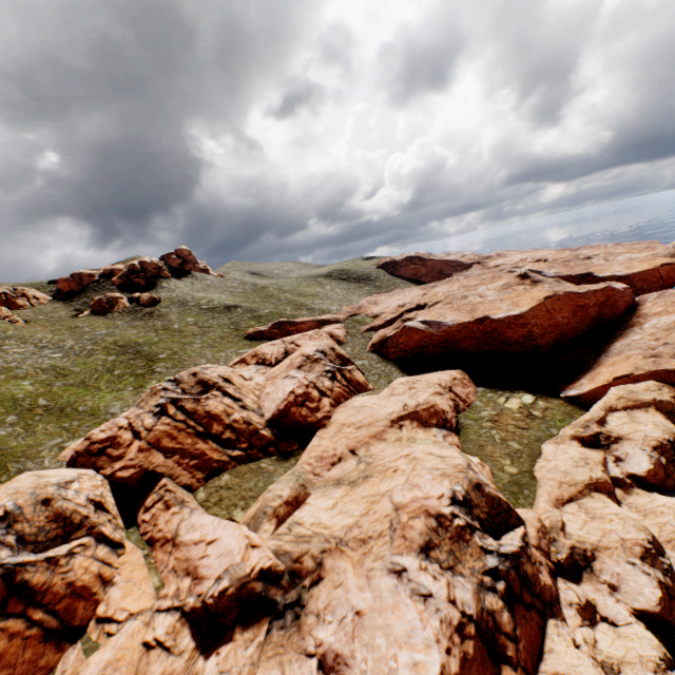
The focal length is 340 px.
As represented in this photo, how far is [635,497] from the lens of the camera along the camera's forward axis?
27.3 m

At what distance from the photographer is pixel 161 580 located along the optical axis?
2248 centimetres

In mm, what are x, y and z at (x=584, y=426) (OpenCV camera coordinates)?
(23542, 8483, 32125)

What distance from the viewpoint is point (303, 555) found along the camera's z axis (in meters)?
21.3

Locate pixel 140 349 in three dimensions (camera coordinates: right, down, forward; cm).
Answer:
(-3107, 192, 5331)

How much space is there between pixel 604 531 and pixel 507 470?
8183 mm

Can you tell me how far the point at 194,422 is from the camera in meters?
31.9

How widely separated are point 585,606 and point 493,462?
12.5m

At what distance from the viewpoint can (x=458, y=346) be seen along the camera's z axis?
5106 centimetres

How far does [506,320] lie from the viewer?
154ft

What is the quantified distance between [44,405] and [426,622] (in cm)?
4460

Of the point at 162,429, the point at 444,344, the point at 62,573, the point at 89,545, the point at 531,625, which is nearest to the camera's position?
the point at 531,625

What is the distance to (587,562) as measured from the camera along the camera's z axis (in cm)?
2180

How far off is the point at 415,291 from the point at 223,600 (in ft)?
216

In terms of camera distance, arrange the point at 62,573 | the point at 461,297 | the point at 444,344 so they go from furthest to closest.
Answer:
the point at 461,297
the point at 444,344
the point at 62,573

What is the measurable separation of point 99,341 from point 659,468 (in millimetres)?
71718

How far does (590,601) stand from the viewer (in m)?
20.0

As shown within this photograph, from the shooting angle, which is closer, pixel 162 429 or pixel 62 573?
pixel 62 573

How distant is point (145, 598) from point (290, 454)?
49.6 feet

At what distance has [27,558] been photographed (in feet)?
63.5

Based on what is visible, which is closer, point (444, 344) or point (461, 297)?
point (444, 344)

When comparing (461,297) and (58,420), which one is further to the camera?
(461,297)

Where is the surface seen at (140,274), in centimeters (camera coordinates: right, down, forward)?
(-4302, -1372, 7381)
